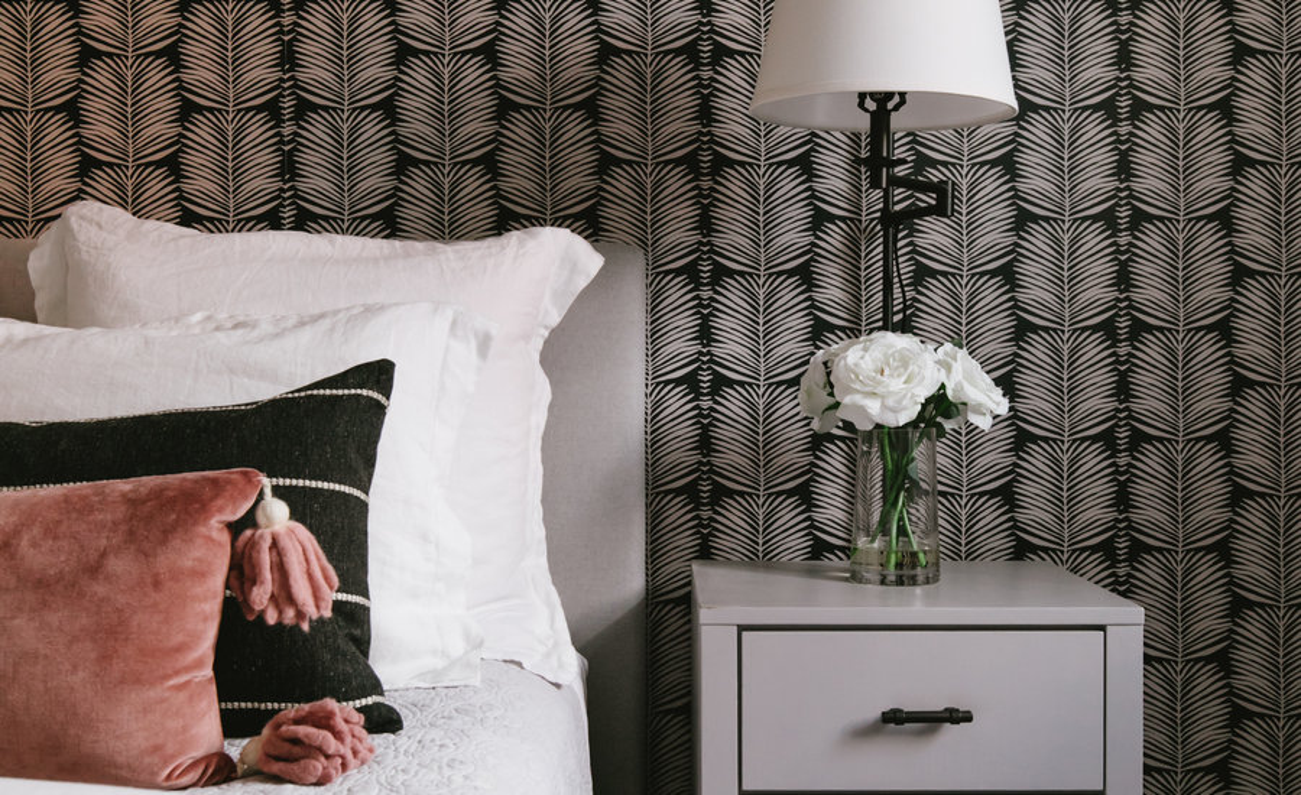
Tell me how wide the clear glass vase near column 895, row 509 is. 0.3 feet
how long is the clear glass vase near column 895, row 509 0.6 feet
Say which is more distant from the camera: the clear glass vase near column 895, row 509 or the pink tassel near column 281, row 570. The clear glass vase
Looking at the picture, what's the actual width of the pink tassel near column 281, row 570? 0.3 feet
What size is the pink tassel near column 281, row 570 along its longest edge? 0.4 feet
